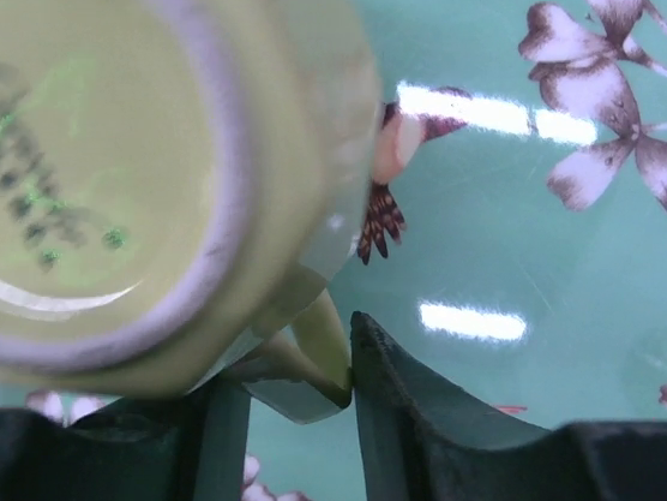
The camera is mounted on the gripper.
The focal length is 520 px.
How far off is the tray at [570, 300] from point [180, 387], in metres? Return JSON.
=> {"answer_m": 0.14}
Is the tray at [570, 300] more in the foreground than point [180, 387]? Return JSON.
=> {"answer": false}
Do you think point [466, 249] or point [428, 387] is closer to the camera? Return JSON.
=> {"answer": "point [428, 387]"}
With point [247, 115] as zero, what's the depth of point [533, 333], in metres? Return JSON.
=> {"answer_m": 0.11}
What is the distance between the camera and point [198, 339], in metres? Return JSON.
=> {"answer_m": 0.07}
How far is point [104, 280] from where the picture was taken, in metres? Return JSON.
=> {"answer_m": 0.06}
